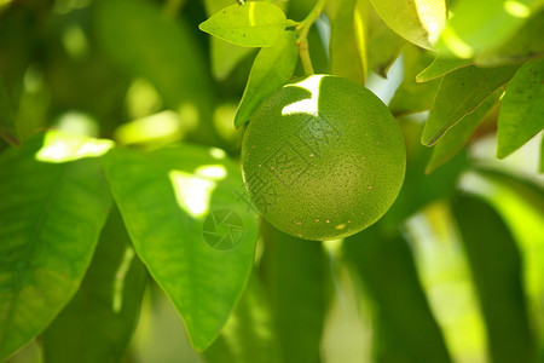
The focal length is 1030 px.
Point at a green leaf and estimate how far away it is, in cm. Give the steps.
Position in the image: (189, 228)
Edges: (157, 150), (223, 324)
Span in pixels = √((223 - 157)² + (324 - 150)²) = 186 px
Actual span ≈ 7.3 cm
Distance from the camera = focal length × actual span / span in pixels = 1030 × 7.3 / 186 = 40.4 cm
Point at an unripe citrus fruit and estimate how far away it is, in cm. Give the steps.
Position in the image: (323, 159)
Edges: (259, 208), (387, 108)
Span in pixels = √((387 - 259)² + (208 - 108)²) = 162 px
Actual span ≈ 5.6 cm
Distance from the camera = focal length × actual span / span in pixels = 1030 × 5.6 / 162 = 35.6 cm
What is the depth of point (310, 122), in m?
0.35
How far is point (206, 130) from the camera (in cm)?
57.8
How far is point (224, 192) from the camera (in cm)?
42.1
